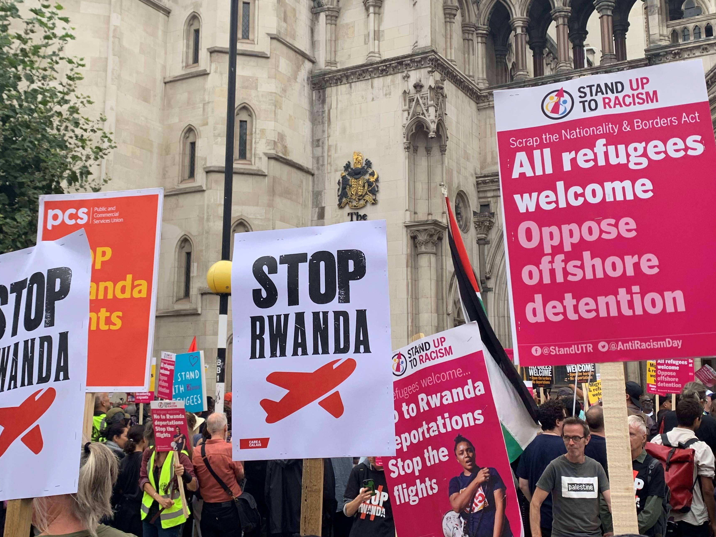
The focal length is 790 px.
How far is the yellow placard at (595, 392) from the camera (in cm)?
1211.7
